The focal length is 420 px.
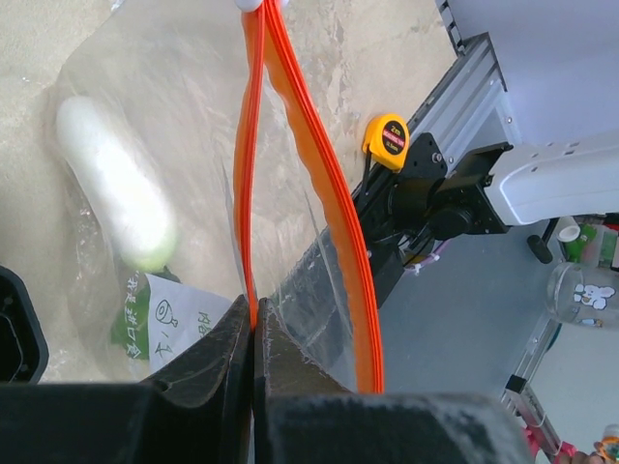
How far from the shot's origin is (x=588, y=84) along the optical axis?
0.60m

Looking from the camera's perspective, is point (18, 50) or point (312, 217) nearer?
point (18, 50)

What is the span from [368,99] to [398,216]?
14.1cm

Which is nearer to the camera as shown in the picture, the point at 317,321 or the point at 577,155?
the point at 577,155

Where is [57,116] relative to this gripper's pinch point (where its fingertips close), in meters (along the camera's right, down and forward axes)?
(-0.161, -0.107, 0.135)

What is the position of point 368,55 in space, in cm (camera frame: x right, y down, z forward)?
(6.7, -20.4, 48.8)

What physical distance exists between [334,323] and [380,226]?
130mm

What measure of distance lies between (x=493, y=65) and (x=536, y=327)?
1.622 feet

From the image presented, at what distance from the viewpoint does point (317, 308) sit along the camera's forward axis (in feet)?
1.46

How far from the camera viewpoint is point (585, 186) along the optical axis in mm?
359

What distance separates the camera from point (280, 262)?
41.1 centimetres

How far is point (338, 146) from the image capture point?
0.47 metres

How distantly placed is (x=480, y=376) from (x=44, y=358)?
678 mm

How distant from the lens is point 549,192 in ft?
1.25

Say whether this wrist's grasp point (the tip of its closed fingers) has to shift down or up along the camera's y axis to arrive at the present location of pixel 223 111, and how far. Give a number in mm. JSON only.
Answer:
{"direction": "up", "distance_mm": 130}

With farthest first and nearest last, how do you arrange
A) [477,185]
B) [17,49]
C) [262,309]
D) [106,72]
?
1. [477,185]
2. [106,72]
3. [17,49]
4. [262,309]

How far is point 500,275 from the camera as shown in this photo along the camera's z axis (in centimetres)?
71.7

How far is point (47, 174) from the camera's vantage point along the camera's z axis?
0.29 meters

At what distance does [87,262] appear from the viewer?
0.32 meters

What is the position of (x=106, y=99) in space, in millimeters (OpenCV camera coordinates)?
(-152, -100, 301)

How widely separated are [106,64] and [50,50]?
0.04 meters

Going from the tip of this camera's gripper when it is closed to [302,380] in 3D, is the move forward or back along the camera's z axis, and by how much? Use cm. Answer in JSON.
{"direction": "back", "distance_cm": 6.9}

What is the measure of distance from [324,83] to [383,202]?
0.15 m

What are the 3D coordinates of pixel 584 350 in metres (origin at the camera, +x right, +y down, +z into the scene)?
(0.971, 0.420, 1.541)

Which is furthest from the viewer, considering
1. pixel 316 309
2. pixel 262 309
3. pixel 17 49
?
pixel 316 309

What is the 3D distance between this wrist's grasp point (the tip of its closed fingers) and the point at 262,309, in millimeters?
21

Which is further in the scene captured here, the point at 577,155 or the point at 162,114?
the point at 577,155
